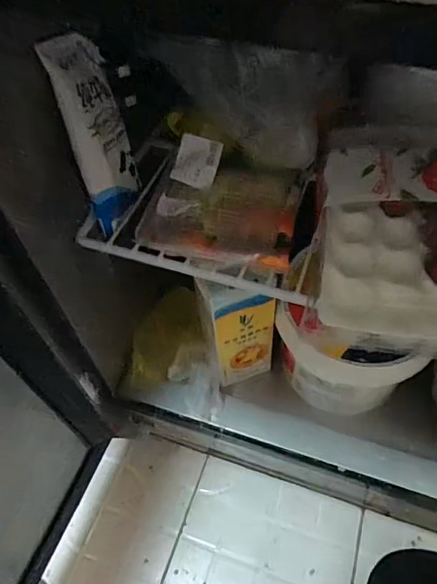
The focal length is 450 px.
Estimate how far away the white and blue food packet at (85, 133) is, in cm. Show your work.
Edges: (43, 40), (113, 231)
Physical size ≈ 17.4 cm
Size in pixels = sqrt((113 - 43)^2 + (231 - 40)^2) = 203 px
Depth = focal length * physical size / size in pixels = 450 * 17.4 / 203 = 38.6 cm
